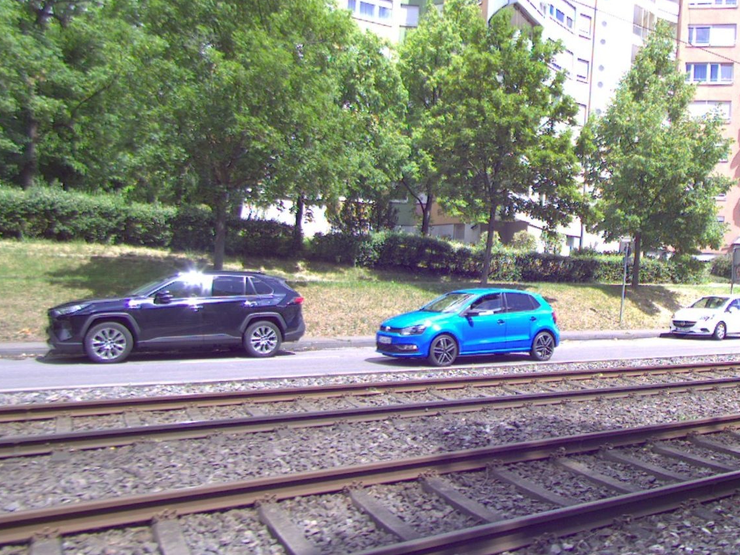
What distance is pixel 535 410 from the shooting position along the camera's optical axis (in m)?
7.47

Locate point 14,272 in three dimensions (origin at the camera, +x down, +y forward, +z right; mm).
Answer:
(-86, 17579, -8703)

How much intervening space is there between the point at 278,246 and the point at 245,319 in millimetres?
12736

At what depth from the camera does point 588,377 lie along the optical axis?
10221mm

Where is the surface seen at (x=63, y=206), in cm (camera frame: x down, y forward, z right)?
(-220, 2284, -984)

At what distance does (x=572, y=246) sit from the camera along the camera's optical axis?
122ft

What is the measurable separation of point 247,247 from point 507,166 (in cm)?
1052

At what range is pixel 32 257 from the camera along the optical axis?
21.2 metres

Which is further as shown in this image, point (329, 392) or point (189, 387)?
point (329, 392)

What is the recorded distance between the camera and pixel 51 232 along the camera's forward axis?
23272 mm

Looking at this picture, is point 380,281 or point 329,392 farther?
point 380,281

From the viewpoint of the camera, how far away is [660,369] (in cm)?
1143

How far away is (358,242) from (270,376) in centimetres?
1695

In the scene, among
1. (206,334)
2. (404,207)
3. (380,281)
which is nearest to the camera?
(206,334)

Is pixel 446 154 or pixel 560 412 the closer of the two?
pixel 560 412

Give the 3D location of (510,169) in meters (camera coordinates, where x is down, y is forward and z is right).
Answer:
(-3.41, 20.83, 4.64)

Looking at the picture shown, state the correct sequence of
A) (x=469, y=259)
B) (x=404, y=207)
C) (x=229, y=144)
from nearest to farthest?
(x=229, y=144) < (x=469, y=259) < (x=404, y=207)

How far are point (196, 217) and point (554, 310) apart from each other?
15309mm

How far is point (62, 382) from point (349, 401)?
342cm

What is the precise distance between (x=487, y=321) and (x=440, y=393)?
3.76 m

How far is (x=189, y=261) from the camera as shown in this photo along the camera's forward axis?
23.4 meters

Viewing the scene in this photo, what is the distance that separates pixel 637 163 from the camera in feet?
77.3

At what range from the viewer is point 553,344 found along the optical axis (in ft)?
43.5
